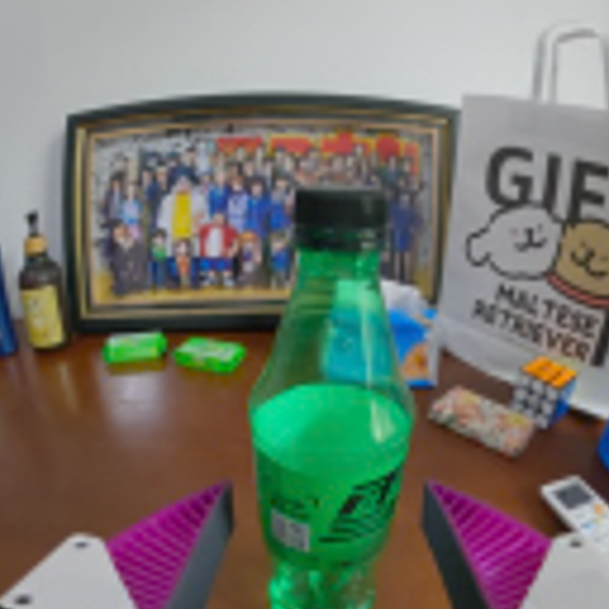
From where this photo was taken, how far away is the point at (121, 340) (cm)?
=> Approximately 53.4 cm.
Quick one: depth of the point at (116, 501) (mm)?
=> It's about 294 mm away.
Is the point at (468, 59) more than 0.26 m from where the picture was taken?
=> Yes.
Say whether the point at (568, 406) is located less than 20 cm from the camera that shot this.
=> No.
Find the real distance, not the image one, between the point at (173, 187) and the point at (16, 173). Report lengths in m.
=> It's about 0.339 m.
